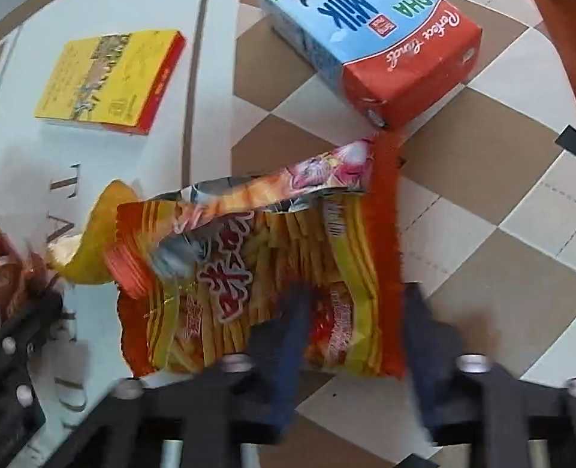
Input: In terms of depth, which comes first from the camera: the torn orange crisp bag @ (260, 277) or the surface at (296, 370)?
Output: surface at (296, 370)
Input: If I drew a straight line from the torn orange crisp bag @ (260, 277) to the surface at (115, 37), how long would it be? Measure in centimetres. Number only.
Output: 16.3
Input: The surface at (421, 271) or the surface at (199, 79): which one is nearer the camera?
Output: surface at (421, 271)
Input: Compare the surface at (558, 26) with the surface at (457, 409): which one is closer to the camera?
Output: surface at (457, 409)
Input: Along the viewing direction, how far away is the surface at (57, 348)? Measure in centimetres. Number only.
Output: 16.9
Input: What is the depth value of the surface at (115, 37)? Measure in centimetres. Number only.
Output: 17.4
